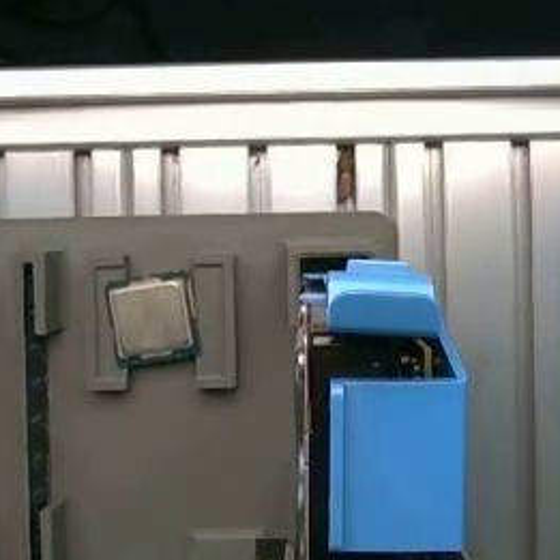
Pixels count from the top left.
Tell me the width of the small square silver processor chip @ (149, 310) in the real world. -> About 3.6 centimetres across.
